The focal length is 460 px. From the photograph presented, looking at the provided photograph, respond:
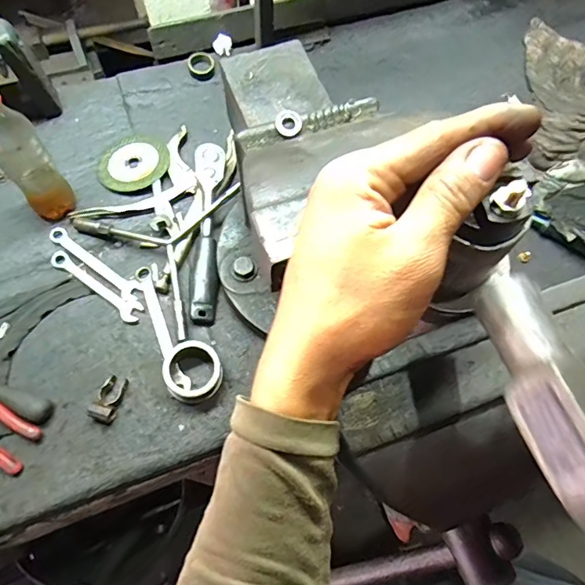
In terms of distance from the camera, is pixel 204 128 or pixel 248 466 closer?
pixel 248 466

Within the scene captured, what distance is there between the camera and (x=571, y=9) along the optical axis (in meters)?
0.803

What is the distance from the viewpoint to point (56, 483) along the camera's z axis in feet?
1.590

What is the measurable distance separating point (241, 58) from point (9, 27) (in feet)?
0.952

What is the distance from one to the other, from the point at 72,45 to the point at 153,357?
704 mm

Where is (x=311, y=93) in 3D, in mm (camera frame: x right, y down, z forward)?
(21, -220, 506)

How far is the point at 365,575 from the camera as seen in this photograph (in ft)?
1.403

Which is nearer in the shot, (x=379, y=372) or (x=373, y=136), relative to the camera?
(x=379, y=372)

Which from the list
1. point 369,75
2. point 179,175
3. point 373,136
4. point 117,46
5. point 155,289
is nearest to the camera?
point 373,136

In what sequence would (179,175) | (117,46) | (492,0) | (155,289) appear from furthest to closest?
1. (117,46)
2. (492,0)
3. (179,175)
4. (155,289)

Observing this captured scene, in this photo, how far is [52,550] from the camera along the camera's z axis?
831mm

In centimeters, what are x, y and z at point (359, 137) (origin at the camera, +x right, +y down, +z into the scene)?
(5.3, -12.2, 35.9)

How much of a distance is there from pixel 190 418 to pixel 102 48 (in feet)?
2.985

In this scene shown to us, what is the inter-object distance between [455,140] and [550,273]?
51.0cm

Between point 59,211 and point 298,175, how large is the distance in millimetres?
406

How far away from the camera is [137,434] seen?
19.79 inches

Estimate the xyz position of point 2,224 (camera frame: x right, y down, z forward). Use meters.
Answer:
(-0.384, -0.090, 0.605)

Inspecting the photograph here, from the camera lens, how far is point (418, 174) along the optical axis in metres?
0.202

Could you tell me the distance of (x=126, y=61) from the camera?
1039 millimetres

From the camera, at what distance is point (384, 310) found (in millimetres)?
187

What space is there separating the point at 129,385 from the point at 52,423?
9.2 centimetres

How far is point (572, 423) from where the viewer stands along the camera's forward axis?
152mm

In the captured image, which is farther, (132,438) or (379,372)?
(132,438)
